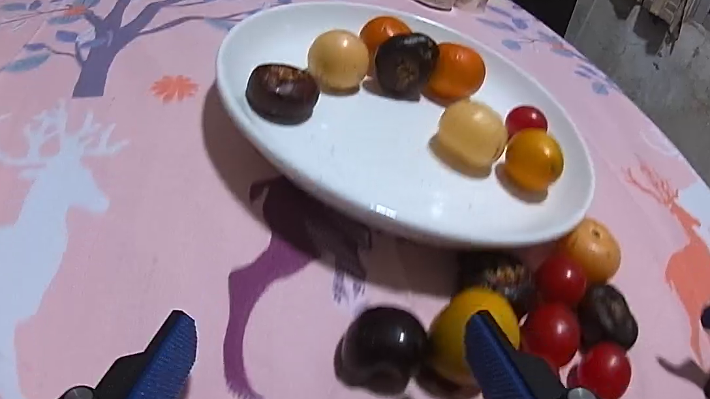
The chestnut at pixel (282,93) narrower than 2 inches? Write 1 for yes and 0 for no.
=> 1
Vertical direction only, in the image: which way is the white oval plate at pixel (362,155) from the chestnut, up or down?
=> Down
